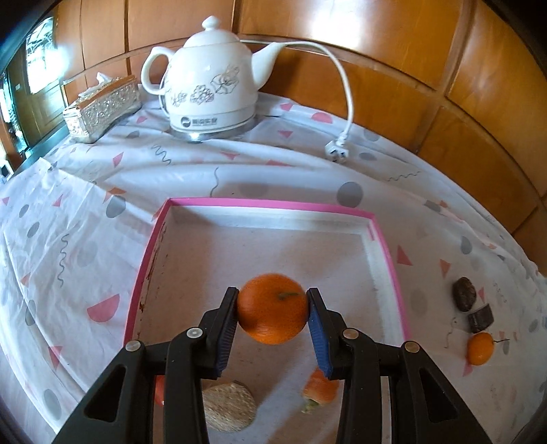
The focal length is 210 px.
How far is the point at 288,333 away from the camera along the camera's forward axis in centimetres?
9.6

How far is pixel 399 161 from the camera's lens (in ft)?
0.964

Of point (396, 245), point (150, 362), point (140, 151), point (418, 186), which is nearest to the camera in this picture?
point (150, 362)

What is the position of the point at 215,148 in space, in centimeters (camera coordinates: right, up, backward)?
(-7.6, 12.0, -25.6)

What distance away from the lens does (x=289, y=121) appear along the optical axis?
336mm

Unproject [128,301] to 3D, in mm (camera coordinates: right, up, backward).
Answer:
(-117, -52, -138)

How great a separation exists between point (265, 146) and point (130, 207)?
17.4cm

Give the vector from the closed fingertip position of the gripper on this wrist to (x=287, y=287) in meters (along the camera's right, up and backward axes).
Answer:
(0.008, 0.010, 0.029)

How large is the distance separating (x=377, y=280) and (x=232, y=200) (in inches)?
5.58

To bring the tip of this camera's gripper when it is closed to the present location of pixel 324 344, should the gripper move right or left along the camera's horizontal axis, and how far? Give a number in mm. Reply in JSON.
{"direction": "right", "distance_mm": 21}

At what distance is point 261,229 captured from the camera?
0.188 metres

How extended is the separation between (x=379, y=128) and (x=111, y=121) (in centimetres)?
54.7

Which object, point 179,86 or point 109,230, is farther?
point 179,86

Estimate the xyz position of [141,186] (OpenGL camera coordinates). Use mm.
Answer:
(-154, 61, -207)

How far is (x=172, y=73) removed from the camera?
202 millimetres

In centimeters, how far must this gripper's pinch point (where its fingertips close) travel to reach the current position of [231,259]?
5.2

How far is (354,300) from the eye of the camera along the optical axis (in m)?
0.158

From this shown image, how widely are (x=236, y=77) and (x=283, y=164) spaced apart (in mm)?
148

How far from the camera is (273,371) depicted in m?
0.122

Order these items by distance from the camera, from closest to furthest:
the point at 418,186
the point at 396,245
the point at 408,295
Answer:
the point at 408,295
the point at 396,245
the point at 418,186

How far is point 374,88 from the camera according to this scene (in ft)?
0.842

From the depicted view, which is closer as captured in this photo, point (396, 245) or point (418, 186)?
point (396, 245)

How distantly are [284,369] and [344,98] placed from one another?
1.293 ft

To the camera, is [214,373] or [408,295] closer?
[214,373]

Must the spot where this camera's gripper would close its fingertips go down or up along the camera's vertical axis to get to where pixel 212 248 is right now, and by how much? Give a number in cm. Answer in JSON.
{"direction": "up", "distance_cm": 2.6}

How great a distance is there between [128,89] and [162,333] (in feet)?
1.626

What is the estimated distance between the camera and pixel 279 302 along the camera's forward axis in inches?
3.79
